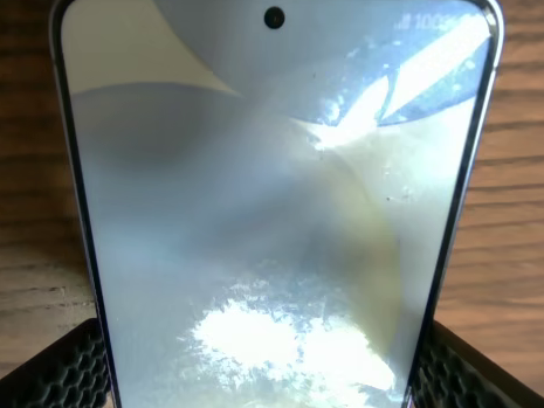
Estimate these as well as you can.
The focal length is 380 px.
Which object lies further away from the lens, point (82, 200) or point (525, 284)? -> point (525, 284)
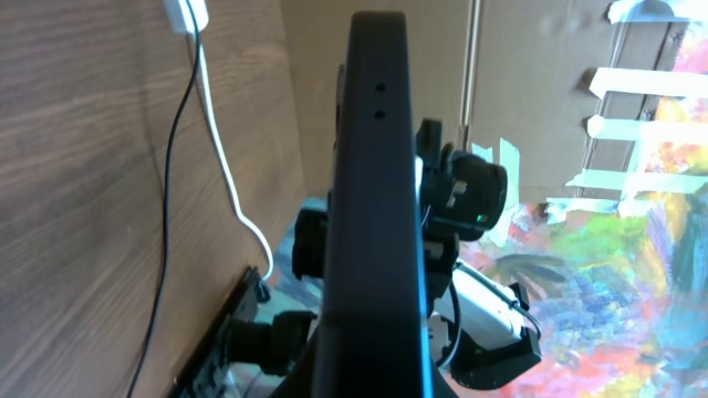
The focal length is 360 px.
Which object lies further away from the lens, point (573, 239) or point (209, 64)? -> point (573, 239)
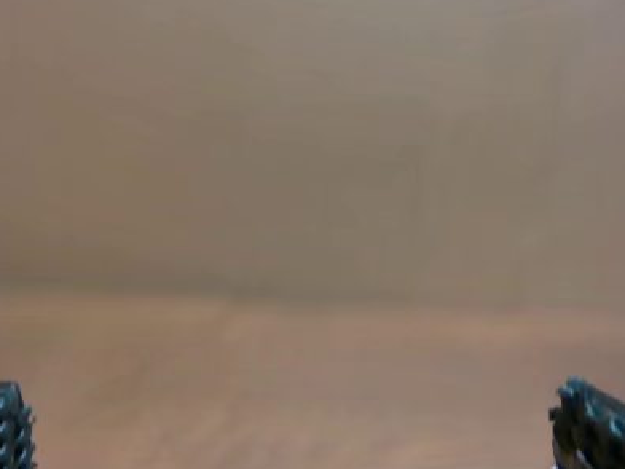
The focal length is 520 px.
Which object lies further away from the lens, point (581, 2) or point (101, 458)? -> point (581, 2)
